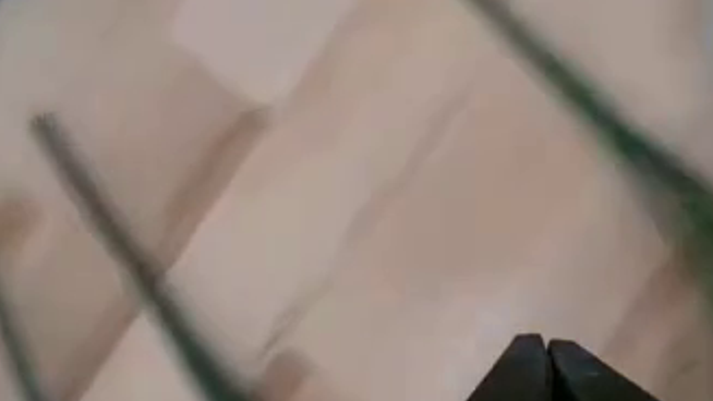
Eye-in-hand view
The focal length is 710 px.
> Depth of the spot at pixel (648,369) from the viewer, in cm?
20 centimetres.
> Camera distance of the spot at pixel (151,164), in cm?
24 centimetres.
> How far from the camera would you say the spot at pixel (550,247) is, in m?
0.20 metres.
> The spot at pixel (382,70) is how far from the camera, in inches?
9 inches.
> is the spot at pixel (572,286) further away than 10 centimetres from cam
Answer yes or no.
Yes.
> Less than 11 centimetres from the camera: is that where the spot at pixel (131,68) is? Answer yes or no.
No.
